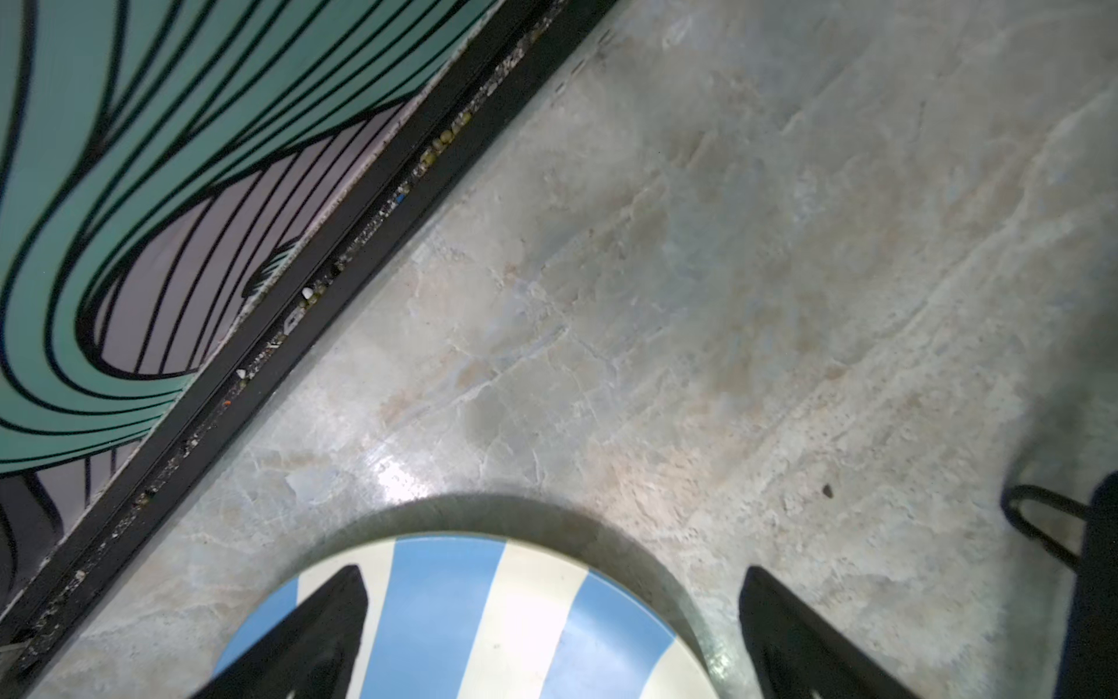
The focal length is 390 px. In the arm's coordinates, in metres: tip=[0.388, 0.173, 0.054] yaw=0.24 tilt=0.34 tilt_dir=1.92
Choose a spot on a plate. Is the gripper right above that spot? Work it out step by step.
Plate: at (491, 617)
Spot straight below the gripper: (557, 491)
Error right in the picture ~ -0.024 m
Error up in the picture ~ -0.048 m
Picture right, in the arm's axes = (cos(yaw), sin(yaw)) = (cos(0.24), sin(0.24)) = (0.971, 0.238)
Picture up, in the arm's axes = (-sin(yaw), cos(yaw)) = (-0.238, 0.971)
Move = error right * picture right + error up * picture up = -0.024 * (0.971, 0.238) + (-0.048) * (-0.238, 0.971) = (-0.012, -0.052) m
New position = tip + move = (0.388, 0.173) + (-0.012, -0.052) = (0.376, 0.121) m
Length of the move = sqrt((-0.012)**2 + (-0.052)**2) = 0.053 m
Lined up (within 0.02 m)? 0.053 >= 0.02, so no
